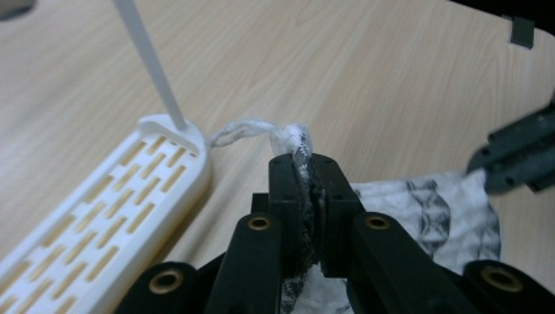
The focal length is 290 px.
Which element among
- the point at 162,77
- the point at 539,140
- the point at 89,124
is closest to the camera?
the point at 539,140

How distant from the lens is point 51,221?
171mm

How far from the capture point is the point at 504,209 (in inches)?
7.96

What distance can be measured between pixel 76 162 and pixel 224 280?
20.7 centimetres

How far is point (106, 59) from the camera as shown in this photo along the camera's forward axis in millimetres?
254

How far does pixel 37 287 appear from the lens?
6.19 inches

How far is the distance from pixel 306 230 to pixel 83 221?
159 mm

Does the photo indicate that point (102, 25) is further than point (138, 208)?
Yes

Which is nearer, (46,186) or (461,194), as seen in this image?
(461,194)

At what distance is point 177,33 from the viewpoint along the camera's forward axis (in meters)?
0.274

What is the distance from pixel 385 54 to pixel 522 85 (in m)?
0.124

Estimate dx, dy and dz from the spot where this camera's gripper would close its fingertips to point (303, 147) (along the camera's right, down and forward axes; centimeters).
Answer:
(0.1, -1.2, 0.7)

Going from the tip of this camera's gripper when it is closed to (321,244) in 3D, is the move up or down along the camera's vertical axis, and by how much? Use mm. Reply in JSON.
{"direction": "down", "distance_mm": 17}

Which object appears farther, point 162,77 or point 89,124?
point 89,124

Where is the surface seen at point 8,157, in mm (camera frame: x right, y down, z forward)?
(-196, 0, 205)

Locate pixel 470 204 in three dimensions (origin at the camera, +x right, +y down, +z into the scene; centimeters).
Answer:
(7.1, 1.8, 10.4)

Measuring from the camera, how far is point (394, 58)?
0.862 ft

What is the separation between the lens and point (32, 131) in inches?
8.53

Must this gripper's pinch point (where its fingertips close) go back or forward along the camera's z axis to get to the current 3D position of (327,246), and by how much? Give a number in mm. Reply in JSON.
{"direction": "back", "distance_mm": 36}

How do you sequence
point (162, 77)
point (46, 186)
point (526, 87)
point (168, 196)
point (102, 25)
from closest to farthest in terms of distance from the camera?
point (162, 77), point (168, 196), point (46, 186), point (526, 87), point (102, 25)

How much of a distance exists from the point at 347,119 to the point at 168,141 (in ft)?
0.462

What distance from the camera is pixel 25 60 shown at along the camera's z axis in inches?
9.82

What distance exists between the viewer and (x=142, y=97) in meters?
0.237

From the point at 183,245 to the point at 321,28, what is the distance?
0.231 meters

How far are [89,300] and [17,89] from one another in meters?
0.198

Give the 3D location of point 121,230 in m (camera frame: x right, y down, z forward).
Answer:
(-0.096, 0.045, 0.173)

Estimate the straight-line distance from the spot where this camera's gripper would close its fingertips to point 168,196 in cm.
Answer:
9.9
